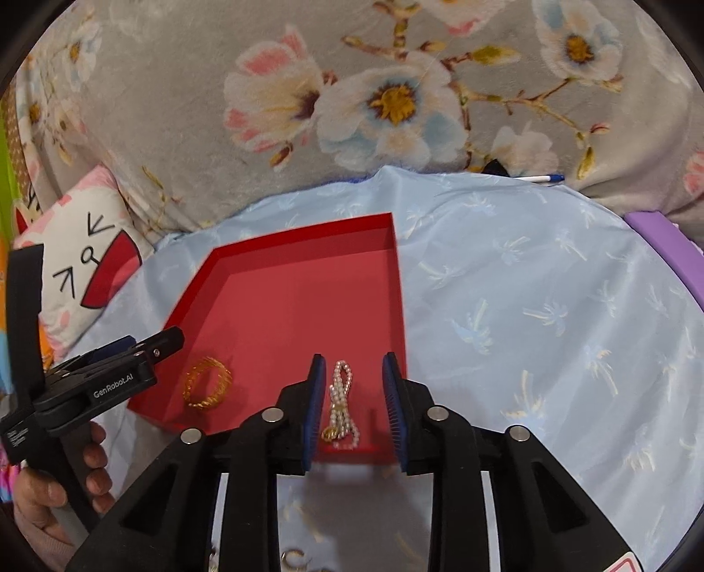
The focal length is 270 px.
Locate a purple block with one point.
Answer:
(659,247)

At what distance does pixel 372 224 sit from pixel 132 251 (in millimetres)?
522

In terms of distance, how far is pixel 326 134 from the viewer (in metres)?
0.36

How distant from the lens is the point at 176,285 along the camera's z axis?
0.37m

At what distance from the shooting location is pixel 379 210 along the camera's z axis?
0.34 metres

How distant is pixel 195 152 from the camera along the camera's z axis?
374mm

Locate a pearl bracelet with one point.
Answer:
[342, 403]

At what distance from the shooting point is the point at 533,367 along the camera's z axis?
6.95 inches

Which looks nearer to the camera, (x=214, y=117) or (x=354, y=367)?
(x=354, y=367)

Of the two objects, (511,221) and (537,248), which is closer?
(537,248)

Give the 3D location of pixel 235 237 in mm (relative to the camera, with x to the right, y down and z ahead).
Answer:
(-191, -95, 405)

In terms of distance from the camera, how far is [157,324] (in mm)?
321

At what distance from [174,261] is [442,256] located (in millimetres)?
445

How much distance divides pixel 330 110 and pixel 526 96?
0.949ft

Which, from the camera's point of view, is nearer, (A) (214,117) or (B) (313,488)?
(B) (313,488)

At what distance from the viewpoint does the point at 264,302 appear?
0.988ft

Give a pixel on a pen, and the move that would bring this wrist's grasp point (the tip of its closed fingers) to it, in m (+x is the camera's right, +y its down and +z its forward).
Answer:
(538,178), offset (0.303, -0.229, 0.212)

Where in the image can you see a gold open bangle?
[207, 390]

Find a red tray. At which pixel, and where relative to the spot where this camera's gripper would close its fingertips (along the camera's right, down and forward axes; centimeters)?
(308, 238), offset (-5.5, -10.5, 18.6)

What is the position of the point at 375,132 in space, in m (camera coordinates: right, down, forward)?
(0.032, -0.242, 0.350)

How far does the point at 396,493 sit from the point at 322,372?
0.11 m

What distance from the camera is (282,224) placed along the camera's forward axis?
0.39 meters
